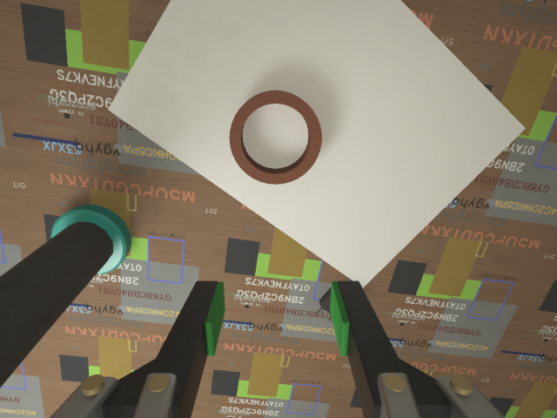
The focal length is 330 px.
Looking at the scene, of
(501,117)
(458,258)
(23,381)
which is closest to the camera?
(501,117)

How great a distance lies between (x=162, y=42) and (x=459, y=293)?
0.495 m

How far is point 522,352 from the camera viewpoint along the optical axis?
1.693ft

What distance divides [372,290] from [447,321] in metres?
0.131

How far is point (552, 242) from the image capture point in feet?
1.461

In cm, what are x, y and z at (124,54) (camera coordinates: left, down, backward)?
(16.1, -16.2, -35.0)

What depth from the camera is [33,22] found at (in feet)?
1.106

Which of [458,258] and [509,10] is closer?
[509,10]

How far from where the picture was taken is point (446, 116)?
38.1cm

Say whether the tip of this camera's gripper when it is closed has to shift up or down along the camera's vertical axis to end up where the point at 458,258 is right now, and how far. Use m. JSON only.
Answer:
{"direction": "down", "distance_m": 0.034}

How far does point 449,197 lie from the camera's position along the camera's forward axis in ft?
1.370

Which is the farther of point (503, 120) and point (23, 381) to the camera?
point (23, 381)

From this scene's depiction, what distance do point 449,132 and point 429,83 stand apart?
63 millimetres

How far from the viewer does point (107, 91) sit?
363 mm

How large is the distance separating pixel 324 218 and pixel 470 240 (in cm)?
19.9

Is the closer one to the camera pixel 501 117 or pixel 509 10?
pixel 509 10

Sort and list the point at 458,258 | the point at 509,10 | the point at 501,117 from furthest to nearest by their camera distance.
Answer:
the point at 458,258
the point at 501,117
the point at 509,10

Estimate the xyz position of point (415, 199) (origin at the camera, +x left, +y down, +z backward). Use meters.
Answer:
(-0.172, -0.011, -0.418)

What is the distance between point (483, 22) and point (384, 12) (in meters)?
0.105

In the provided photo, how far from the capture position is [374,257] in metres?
0.447

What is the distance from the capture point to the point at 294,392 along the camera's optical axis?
21.13 inches

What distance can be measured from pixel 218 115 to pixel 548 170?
40.4cm

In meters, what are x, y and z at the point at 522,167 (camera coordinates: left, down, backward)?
(-0.297, -0.050, -0.406)

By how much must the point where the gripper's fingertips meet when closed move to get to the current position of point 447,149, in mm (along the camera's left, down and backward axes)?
(-201, -103, -271)

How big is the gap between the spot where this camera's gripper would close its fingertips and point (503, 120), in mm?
391

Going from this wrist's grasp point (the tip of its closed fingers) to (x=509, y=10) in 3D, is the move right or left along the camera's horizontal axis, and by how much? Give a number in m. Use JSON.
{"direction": "right", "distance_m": 0.238}

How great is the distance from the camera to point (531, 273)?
0.463 metres
